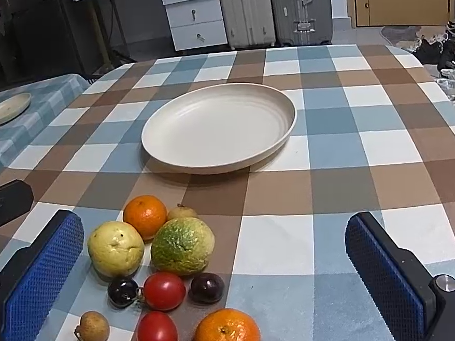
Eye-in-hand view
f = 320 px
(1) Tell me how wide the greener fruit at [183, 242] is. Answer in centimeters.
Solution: I'd put it at 4.5cm.
